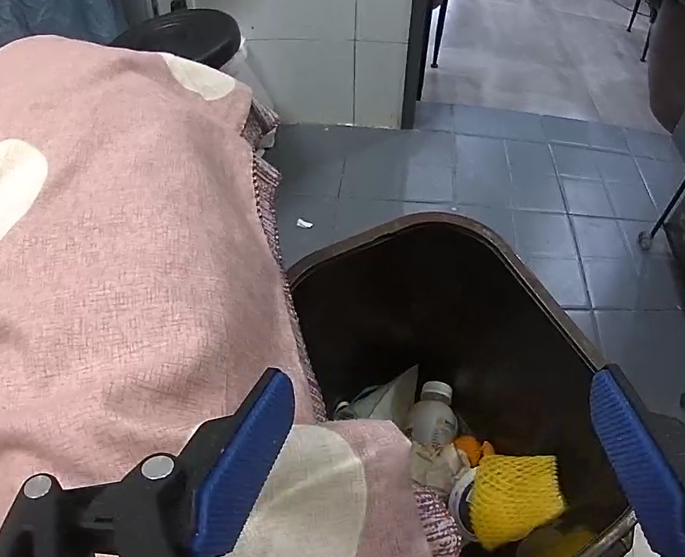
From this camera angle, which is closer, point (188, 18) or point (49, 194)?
point (49, 194)

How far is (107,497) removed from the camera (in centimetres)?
7.5

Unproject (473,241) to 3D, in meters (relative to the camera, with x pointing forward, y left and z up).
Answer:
(0.379, -0.109, 0.031)

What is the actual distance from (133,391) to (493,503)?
0.366 m

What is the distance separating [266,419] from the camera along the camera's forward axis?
0.101 m

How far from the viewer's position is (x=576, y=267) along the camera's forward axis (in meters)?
0.990

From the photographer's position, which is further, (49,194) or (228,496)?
(49,194)

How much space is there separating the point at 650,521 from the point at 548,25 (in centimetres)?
271.4

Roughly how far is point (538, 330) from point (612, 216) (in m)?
0.935

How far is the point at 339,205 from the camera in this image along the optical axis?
3.703ft

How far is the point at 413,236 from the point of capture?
0.392 metres

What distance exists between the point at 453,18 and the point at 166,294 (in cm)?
246.5

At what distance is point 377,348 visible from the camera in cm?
52.3

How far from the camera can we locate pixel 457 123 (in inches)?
52.03

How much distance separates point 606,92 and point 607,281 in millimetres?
1223

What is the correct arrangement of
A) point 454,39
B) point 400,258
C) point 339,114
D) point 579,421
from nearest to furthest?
point 579,421 → point 400,258 → point 339,114 → point 454,39

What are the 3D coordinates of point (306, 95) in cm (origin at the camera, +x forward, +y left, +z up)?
(124.4, 11.7, 50.4)

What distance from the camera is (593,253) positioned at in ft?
3.309

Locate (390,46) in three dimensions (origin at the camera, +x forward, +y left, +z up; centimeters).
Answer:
(108.4, -10.1, 58.7)

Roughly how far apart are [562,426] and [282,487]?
0.332 meters

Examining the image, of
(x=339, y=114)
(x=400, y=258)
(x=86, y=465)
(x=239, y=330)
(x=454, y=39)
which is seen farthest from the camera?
(x=454, y=39)

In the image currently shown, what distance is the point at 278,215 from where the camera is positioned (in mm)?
1110

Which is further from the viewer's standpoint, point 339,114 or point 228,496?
point 339,114
